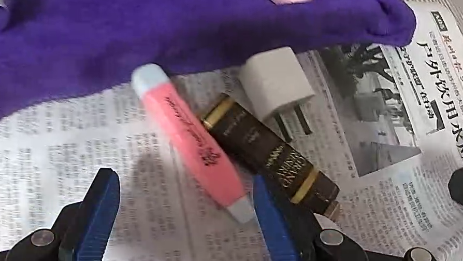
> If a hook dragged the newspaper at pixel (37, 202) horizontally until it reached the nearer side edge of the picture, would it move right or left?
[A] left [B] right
[A] left
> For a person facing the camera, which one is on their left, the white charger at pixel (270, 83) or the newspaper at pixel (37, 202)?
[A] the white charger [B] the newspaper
[A] the white charger
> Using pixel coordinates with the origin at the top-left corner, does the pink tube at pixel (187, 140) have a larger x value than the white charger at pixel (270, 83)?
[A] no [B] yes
[A] no
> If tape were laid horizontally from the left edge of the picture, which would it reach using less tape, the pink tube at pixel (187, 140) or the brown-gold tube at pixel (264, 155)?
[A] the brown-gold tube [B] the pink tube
[B] the pink tube
